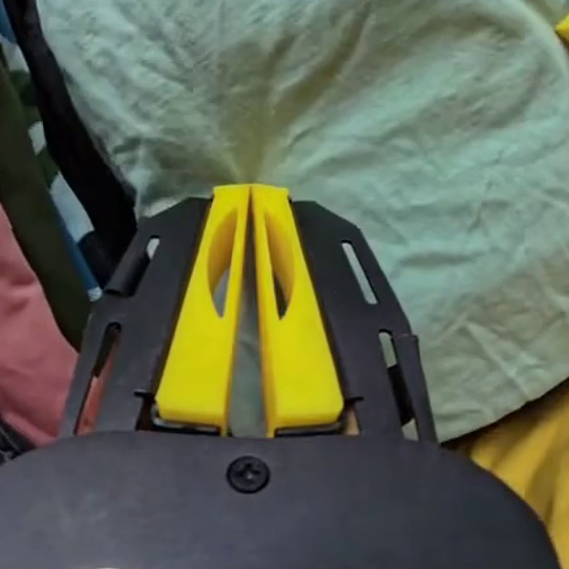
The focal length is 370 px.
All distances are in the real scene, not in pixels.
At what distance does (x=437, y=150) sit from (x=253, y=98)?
0.277ft

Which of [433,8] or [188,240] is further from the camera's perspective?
[433,8]

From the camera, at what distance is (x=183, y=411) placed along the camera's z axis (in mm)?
67

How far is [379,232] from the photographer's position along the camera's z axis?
157 mm

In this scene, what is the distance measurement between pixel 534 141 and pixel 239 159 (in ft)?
0.459

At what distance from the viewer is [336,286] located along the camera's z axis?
0.090 m

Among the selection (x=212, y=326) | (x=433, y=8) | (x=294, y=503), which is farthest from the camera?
(x=433, y=8)

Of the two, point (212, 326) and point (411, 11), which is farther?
point (411, 11)

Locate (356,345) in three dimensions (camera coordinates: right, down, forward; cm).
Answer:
(1.6, 1.3, 8.0)

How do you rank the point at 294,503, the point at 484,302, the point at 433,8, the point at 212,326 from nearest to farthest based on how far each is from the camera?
1. the point at 294,503
2. the point at 212,326
3. the point at 433,8
4. the point at 484,302

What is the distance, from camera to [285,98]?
5.70 inches

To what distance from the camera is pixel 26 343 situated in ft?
0.398

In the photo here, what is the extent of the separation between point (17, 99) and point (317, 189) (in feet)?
0.509

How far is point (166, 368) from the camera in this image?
0.072 metres

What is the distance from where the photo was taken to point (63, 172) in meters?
0.178

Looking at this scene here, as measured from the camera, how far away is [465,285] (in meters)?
0.160

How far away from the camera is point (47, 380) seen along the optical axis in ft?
0.415

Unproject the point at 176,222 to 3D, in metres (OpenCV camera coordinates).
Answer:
(-0.030, -0.017, 0.099)

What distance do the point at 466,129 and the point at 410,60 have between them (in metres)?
0.039

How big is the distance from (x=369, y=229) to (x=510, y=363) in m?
0.110

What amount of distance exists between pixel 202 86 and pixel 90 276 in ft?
0.370

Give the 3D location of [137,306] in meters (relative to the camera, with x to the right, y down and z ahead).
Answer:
(-0.033, 0.006, 0.079)

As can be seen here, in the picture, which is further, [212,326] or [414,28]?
[414,28]
